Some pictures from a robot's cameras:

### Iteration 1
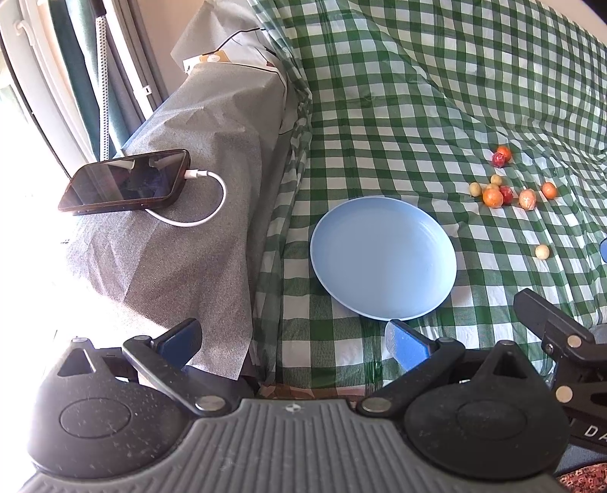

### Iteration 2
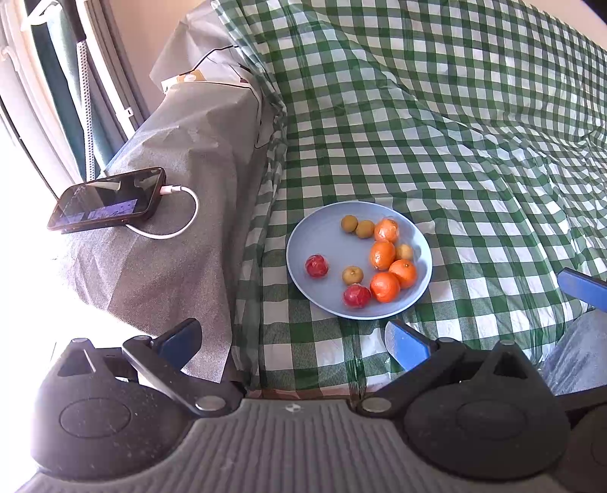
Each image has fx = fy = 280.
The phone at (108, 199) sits 10 inches from the camera.
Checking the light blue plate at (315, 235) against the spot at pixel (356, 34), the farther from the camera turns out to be the spot at pixel (356, 34).
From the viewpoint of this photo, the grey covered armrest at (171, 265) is 10 inches away.
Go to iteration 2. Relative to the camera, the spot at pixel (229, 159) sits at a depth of 16 inches.
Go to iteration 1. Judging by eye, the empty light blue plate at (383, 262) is 14 inches from the camera.
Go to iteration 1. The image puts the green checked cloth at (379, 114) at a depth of 23 inches.
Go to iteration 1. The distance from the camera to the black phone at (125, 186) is 10 inches.
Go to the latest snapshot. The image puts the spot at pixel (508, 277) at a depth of 13 inches.
